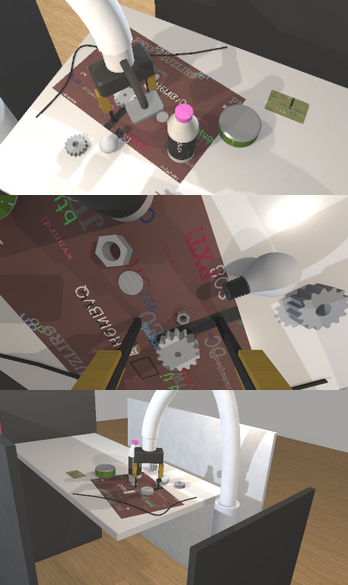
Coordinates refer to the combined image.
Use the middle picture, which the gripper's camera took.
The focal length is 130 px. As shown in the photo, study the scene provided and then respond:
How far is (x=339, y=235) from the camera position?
111mm

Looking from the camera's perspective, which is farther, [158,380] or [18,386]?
[18,386]

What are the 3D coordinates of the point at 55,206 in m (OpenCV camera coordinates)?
(-0.106, -0.077, 0.116)

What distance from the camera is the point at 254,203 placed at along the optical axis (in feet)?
0.352

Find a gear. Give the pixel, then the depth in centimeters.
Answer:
[178,346], 14.0 centimeters

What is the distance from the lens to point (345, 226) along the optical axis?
0.358 ft

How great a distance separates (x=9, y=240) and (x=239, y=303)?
9.44 inches

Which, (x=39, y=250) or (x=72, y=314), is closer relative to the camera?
(x=39, y=250)

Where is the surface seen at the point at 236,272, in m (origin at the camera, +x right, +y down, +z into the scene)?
(0.061, -0.020, 0.126)

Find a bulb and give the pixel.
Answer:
(265, 277)

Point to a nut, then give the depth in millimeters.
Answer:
[183, 320], 142 millimeters

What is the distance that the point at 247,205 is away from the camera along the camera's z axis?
108 millimetres

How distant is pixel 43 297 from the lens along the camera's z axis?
0.478ft

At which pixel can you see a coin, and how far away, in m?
(131, 282), 0.133 m

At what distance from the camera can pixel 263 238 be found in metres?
0.115

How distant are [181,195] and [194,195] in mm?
10

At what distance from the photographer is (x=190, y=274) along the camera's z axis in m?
0.129

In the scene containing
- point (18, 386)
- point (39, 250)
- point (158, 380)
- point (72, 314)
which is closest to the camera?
point (39, 250)

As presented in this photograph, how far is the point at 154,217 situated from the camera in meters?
0.114

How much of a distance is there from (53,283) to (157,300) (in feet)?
0.376

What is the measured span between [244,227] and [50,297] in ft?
0.699
